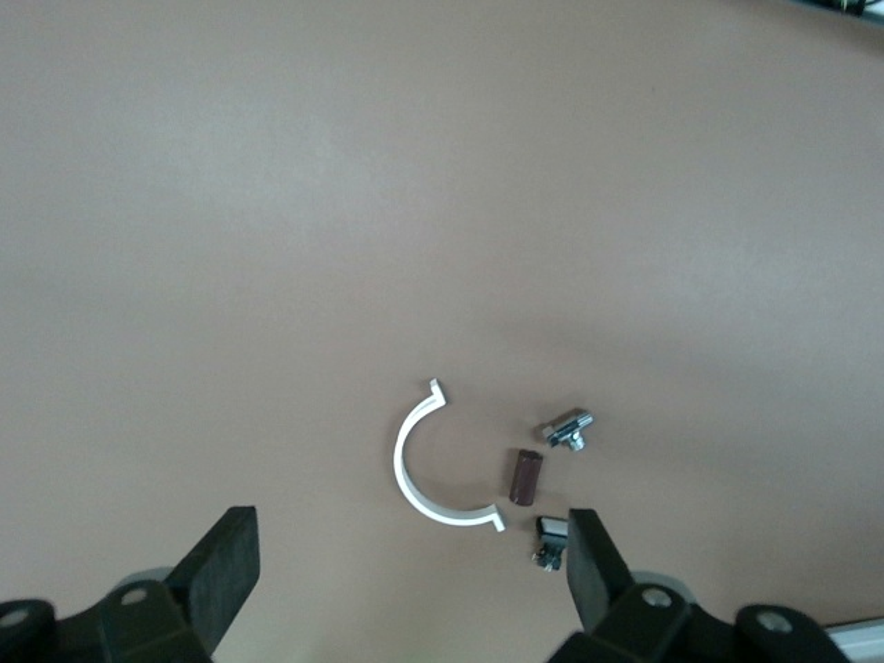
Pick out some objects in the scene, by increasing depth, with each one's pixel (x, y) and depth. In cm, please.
1. silver metal fitting: [567, 428]; 62.3 cm
2. dark brown cylinder: [528, 462]; 62.4 cm
3. black metal connector: [551, 532]; 63.6 cm
4. white curved plastic part: [423, 504]; 63.8 cm

